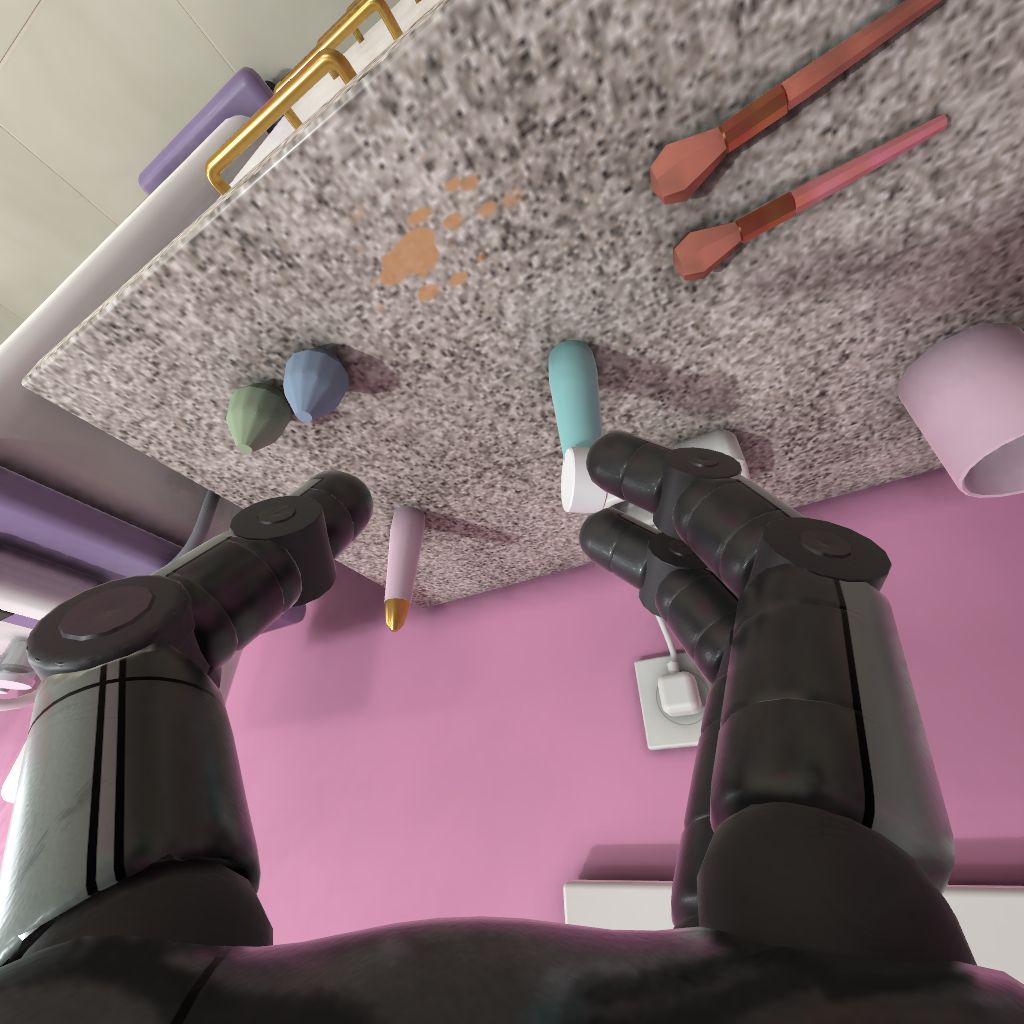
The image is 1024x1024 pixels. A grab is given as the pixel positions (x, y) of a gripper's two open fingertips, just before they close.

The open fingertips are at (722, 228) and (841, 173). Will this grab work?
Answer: No

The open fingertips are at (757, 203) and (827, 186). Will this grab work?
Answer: No

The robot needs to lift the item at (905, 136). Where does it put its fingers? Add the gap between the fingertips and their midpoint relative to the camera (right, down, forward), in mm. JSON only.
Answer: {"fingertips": [[791, 226], [792, 160]], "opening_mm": 34, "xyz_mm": [149, -169, 252]}

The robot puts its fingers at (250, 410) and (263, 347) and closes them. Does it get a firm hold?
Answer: No

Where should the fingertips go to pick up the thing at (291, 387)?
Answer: [[258, 354], [367, 406]]

